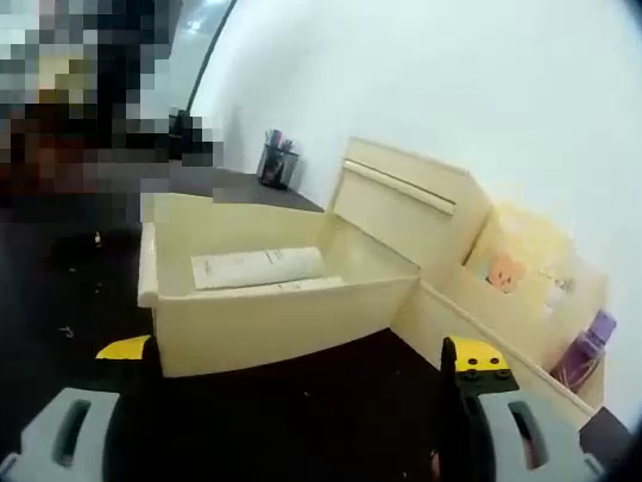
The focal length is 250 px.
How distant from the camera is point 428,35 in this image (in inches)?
14.13

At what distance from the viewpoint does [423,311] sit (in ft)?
0.618

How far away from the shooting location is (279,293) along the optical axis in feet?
0.357

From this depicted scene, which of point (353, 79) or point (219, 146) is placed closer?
point (353, 79)

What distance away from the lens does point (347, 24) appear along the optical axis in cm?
52.3

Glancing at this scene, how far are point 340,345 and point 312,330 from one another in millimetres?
45

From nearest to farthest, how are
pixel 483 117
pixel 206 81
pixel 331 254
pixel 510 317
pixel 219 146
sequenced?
pixel 510 317, pixel 331 254, pixel 483 117, pixel 219 146, pixel 206 81

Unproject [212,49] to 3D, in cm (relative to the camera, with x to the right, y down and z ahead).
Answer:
(-97.8, -176.2, 165.8)

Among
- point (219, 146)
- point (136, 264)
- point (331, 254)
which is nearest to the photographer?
point (136, 264)

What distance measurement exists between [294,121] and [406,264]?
2.045 feet

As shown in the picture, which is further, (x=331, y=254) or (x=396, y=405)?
(x=331, y=254)

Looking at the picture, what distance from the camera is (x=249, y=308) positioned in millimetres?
103

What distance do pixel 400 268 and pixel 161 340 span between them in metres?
0.184

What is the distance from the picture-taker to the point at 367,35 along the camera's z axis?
47.5cm

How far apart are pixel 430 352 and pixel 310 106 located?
2.153 feet

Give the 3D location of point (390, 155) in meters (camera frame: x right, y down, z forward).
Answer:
(0.064, -0.077, 0.214)

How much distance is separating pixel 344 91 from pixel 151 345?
0.628 meters

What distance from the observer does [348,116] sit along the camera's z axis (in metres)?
0.529

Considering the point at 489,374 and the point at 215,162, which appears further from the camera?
the point at 215,162

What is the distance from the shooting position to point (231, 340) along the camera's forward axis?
0.106 m

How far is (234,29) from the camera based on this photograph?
51.05 inches

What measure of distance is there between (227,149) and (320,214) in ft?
3.222

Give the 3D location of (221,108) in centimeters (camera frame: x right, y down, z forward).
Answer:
(-55.4, -74.3, 119.9)
